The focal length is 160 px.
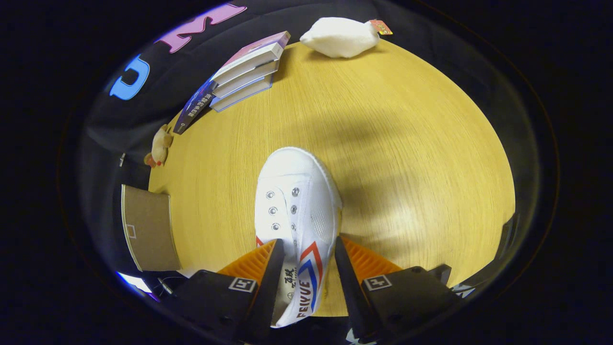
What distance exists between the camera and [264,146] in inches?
9.17

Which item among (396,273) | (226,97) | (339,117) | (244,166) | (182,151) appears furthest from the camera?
(182,151)

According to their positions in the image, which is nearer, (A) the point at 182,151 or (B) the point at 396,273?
(B) the point at 396,273

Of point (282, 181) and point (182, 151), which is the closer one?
point (282, 181)

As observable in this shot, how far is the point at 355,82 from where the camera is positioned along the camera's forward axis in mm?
209

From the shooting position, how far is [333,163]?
183mm

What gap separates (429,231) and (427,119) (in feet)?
0.521

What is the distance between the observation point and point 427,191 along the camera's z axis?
13.1 centimetres

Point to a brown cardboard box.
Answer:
(148, 230)

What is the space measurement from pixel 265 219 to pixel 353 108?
0.646 ft

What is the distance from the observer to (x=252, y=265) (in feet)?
0.293

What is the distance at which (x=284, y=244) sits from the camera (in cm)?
13.9

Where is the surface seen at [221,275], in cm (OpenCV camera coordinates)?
(-5.2, 7.0, 6.4)

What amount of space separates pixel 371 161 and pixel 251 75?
0.291 m

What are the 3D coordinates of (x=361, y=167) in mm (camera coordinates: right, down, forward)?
(62, -7, 168)

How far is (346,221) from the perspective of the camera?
0.157 metres

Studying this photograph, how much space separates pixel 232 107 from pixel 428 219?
0.430 m

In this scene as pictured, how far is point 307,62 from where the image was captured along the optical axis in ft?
0.900

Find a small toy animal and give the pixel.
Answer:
(160, 146)

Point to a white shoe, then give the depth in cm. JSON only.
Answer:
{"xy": [297, 216], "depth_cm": 14.1}

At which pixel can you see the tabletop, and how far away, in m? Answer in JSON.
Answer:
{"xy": [407, 144], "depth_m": 0.155}
